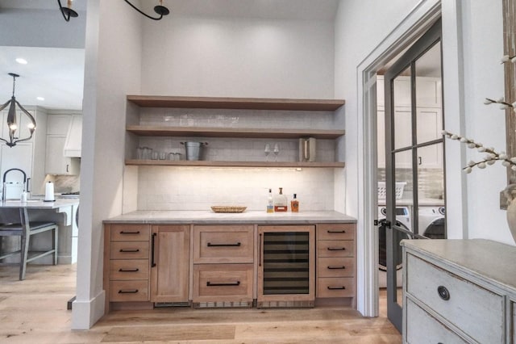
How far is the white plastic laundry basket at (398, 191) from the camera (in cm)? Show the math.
Edge pixels: (377, 184), (406, 184)
True size ≈ 22.5 cm
Size in pixels = 406 − 377 = 29 px
Focal length ≈ 270 px
Distance from the camera = focal length × true size ÷ size in pixels = 270 × 22.5 ÷ 29 = 209.5 cm
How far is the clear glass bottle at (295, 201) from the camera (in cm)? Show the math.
Edge pixels: (294, 193), (294, 212)
True size ≈ 21.9 cm
Size in pixels = 212 − 193 = 19 px
Distance from the camera = focal length × true size ÷ size in pixels = 270 × 21.9 ÷ 19 = 311.2 cm
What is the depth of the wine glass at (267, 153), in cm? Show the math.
Edge pixels: (268, 143), (265, 160)
True size ≈ 19.5 cm
Size in pixels = √((268 − 265)² + (160 − 143)²) = 17 px
Distance from the camera = focal length × true size ÷ size in pixels = 270 × 19.5 ÷ 17 = 309.7 cm
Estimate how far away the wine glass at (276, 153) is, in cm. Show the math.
Edge pixels: (276, 143), (276, 161)
True size ≈ 20.1 cm
Size in pixels = 161 − 143 = 18 px
Distance from the camera = focal length × true size ÷ size in pixels = 270 × 20.1 ÷ 18 = 301.5 cm
